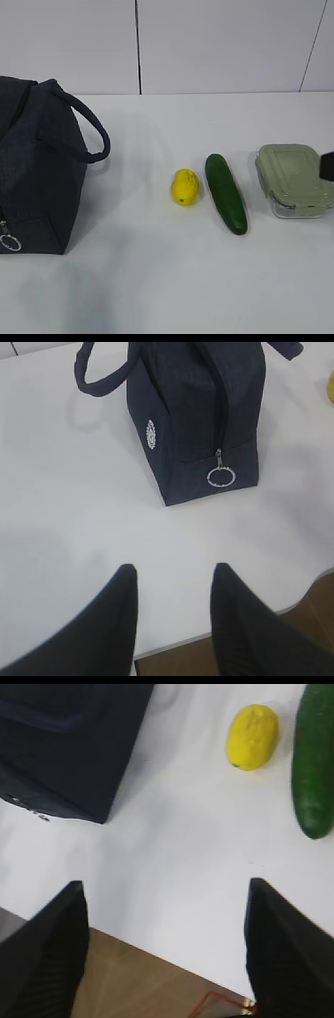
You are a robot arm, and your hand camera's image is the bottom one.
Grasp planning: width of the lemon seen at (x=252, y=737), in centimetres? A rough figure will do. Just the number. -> 5
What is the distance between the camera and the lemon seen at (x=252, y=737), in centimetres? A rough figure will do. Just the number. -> 38
